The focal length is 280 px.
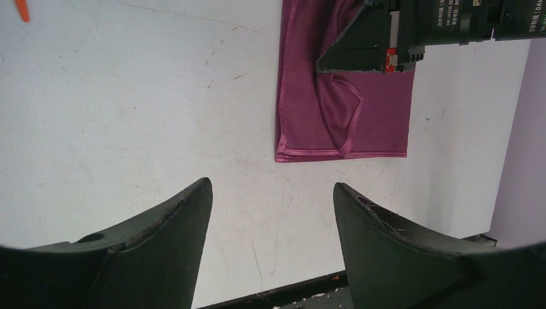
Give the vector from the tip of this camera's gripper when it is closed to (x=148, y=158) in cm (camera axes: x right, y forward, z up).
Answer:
(-11.6, 10.8, 1.6)

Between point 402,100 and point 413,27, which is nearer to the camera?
point 413,27

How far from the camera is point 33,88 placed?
20.8 cm

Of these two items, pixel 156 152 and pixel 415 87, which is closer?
pixel 156 152

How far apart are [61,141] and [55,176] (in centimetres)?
2.8

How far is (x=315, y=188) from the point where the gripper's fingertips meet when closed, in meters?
0.231

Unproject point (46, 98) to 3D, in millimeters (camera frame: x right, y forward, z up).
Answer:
(-177, 213, 45)

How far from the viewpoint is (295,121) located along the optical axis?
33.6 cm

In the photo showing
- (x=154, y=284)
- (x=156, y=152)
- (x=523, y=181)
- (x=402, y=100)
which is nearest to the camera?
(x=154, y=284)

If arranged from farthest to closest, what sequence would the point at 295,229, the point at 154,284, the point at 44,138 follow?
the point at 295,229, the point at 44,138, the point at 154,284

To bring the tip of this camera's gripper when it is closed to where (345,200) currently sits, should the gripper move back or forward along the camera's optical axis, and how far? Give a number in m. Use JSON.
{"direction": "back", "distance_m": 0.026}

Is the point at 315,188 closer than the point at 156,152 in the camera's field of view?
No

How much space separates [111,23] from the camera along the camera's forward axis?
22.6cm

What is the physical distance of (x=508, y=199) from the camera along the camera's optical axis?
0.707 meters

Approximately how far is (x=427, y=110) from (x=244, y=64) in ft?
1.146

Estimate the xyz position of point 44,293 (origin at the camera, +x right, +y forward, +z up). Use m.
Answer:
(-0.039, 0.047, -0.023)

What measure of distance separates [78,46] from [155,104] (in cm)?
7.1

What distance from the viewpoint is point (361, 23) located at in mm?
262

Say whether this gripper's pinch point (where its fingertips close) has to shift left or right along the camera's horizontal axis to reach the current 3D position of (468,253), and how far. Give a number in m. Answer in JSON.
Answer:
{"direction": "right", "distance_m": 0.035}

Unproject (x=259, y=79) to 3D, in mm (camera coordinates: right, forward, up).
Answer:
(-17, 303, 84)

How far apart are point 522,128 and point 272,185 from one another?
71.0 cm

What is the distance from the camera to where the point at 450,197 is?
568 millimetres

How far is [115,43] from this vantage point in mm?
230

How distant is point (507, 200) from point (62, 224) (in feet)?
3.012

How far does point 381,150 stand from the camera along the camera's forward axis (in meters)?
0.428

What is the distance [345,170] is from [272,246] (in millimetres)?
148

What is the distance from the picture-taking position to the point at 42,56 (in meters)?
0.208
